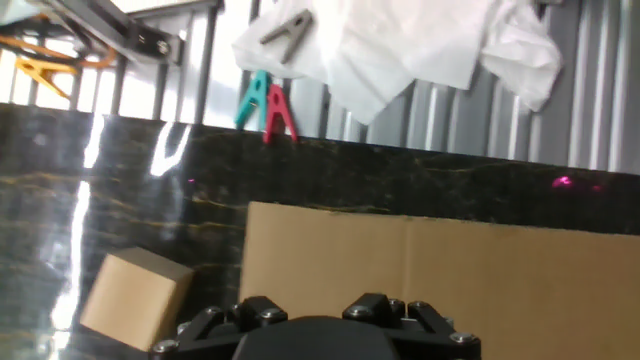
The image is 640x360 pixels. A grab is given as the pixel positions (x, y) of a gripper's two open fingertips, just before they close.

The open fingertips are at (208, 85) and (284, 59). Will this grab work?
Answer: No

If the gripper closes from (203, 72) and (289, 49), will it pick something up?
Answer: No

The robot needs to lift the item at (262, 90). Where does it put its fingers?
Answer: [[215, 119], [302, 96]]

